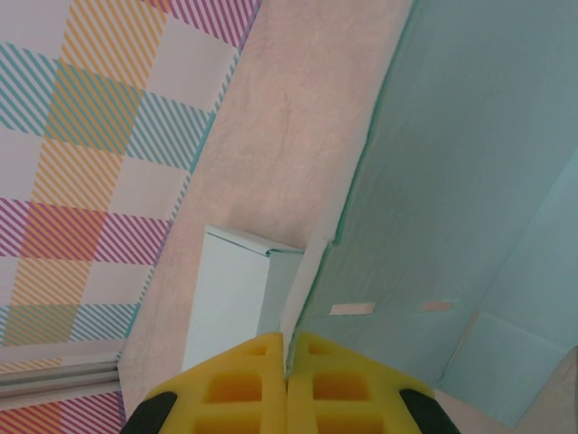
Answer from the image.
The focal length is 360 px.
Can you tell if the spot at pixel 563,77 is more than 30 cm away from the camera?
A) No B) Yes

A) No

Distance of the spot at pixel 41,372 from the lens?
A) 35.6 cm B) 58.3 cm

B) 58.3 cm

How far is the spot at pixel 114,124 from me, looking through this camera?
A) 24.1 cm B) 73.9 cm C) 42.2 cm

C) 42.2 cm

If I'm looking through this camera, how far away is the spot at pixel 137,154?
A) 174.0 cm B) 89.0 cm C) 45.5 cm D) 340.1 cm

C) 45.5 cm

Please verify whether the lens is less than 40 cm from the spot at pixel 105,400.
A) Yes B) No

B) No

